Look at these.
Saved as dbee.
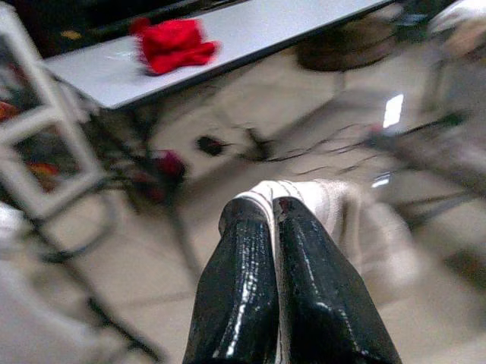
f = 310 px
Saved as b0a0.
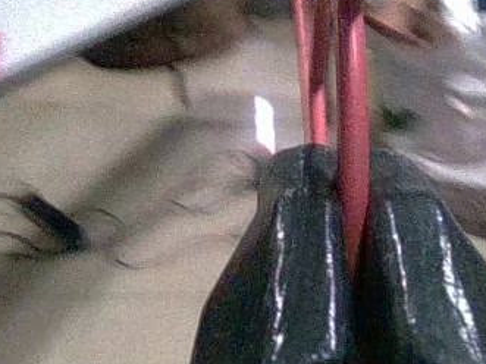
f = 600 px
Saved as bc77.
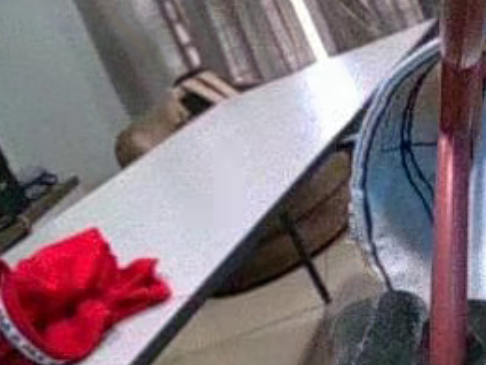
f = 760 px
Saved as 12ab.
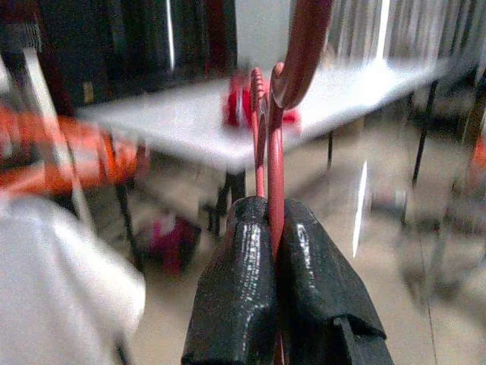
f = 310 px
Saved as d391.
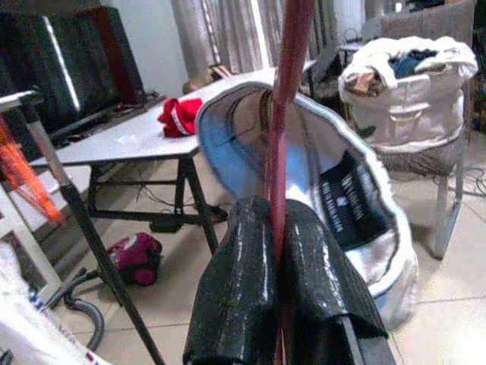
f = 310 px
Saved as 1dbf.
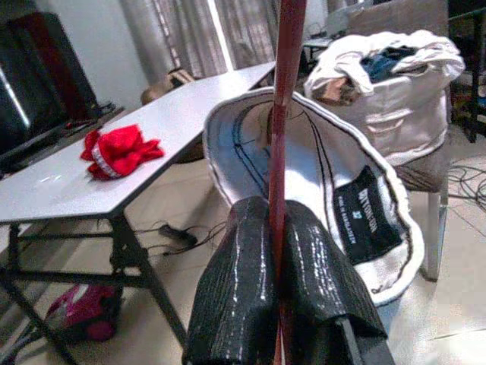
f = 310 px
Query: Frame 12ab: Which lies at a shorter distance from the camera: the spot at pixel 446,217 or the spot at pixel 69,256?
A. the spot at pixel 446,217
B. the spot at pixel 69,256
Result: B. the spot at pixel 69,256
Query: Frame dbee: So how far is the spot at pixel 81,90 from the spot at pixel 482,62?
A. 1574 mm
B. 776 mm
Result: B. 776 mm
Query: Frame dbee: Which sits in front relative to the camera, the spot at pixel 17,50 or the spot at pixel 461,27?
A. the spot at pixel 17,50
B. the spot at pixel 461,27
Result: B. the spot at pixel 461,27
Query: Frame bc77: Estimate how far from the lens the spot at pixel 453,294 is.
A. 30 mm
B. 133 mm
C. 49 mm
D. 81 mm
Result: D. 81 mm
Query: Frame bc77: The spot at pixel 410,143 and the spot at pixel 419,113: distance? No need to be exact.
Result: 8 mm
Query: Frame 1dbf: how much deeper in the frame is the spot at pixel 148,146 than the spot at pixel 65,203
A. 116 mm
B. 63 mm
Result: A. 116 mm
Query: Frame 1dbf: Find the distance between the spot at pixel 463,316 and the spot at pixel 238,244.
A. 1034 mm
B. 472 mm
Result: A. 1034 mm
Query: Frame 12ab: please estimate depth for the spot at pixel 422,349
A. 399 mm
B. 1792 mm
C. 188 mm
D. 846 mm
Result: D. 846 mm
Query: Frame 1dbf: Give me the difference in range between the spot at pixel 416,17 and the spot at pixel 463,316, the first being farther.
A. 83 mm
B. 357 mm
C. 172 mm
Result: C. 172 mm
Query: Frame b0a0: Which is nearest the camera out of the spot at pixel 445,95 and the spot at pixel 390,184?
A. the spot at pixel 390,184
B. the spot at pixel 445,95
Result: A. the spot at pixel 390,184
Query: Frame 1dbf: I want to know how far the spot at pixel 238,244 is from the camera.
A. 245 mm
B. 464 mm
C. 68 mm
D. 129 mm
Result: C. 68 mm
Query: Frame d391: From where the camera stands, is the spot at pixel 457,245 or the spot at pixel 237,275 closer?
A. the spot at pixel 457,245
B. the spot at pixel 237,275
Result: B. the spot at pixel 237,275
